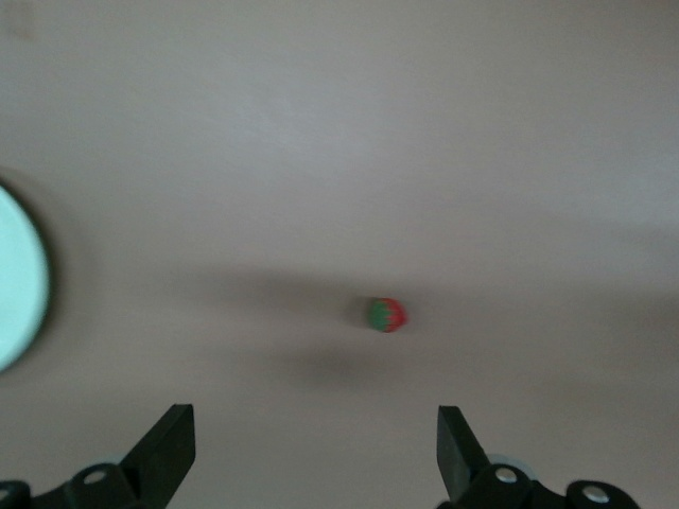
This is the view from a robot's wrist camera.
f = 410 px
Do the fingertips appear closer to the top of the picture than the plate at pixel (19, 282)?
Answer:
No.
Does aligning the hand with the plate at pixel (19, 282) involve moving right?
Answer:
no
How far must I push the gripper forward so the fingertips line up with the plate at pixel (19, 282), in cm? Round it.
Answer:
The plate at pixel (19, 282): 18 cm.
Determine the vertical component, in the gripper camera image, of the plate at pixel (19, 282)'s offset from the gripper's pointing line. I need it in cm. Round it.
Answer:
3 cm up.
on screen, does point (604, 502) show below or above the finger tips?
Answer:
Point (604, 502) appears below the finger tips in the image.
